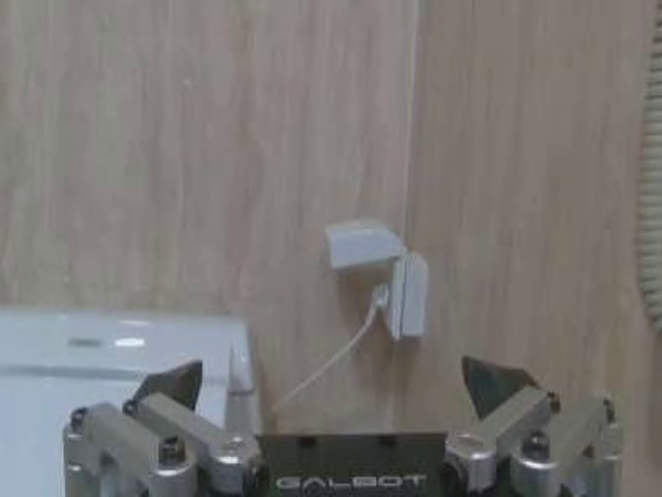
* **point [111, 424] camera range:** 14.1 cm.
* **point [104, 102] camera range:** 86.3 cm.
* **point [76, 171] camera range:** 86.9 cm.
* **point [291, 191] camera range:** 91.0 cm.
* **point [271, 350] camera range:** 92.6 cm.
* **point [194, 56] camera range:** 87.0 cm.
